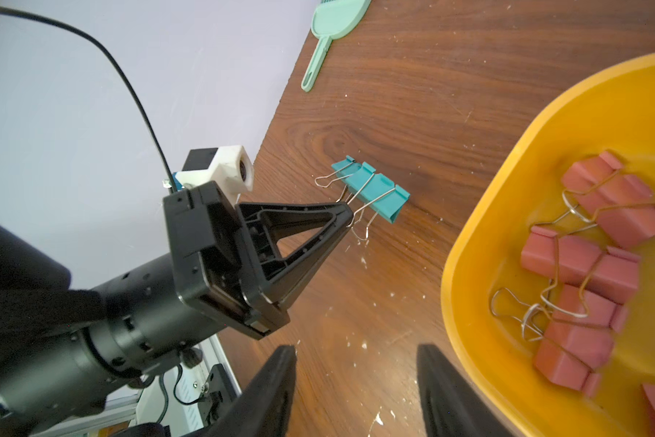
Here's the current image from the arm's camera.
With the gripper as reference, the storage box at [476, 246] sits to the right.
To grasp the pink clips at [590, 264], the jaws have to slide right.
Relative to the camera, the pink clips at [590, 264] sits at a depth of fourteen centimetres.
